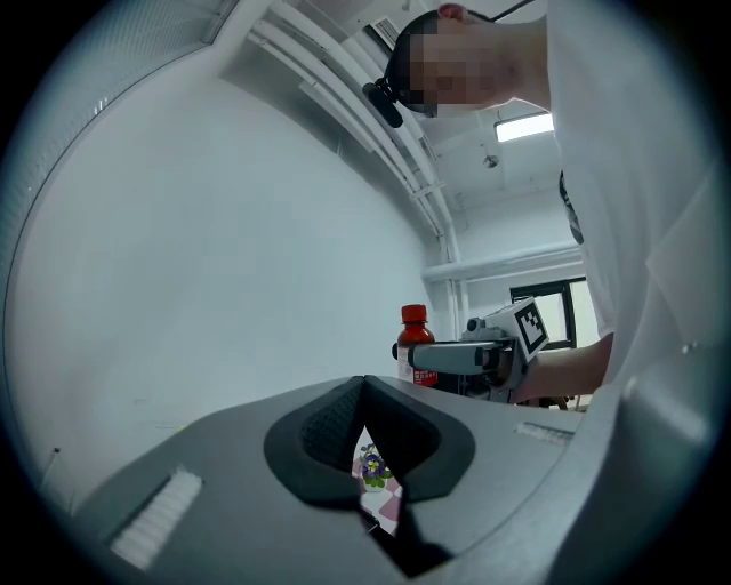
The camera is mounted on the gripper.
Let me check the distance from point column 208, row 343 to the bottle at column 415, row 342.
2.3 feet
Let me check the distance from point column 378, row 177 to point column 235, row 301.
5.6 feet
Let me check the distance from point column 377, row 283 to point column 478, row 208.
6.9 feet
